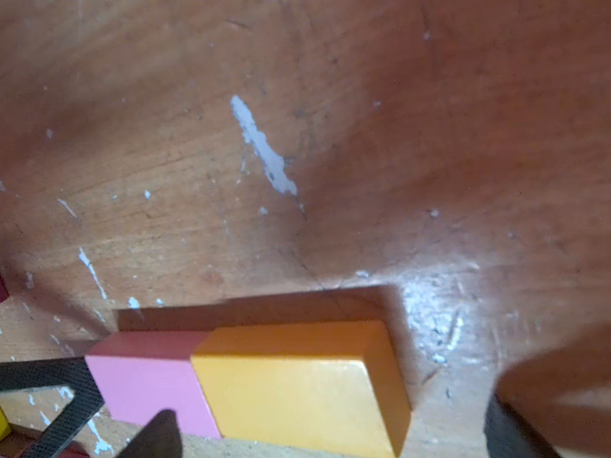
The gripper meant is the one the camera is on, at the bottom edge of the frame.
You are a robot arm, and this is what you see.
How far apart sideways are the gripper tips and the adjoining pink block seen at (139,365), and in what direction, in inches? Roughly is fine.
3 inches left.
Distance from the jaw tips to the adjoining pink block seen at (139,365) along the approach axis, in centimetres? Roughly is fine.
3 centimetres.
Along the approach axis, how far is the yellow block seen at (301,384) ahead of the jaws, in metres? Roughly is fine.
0.01 metres.
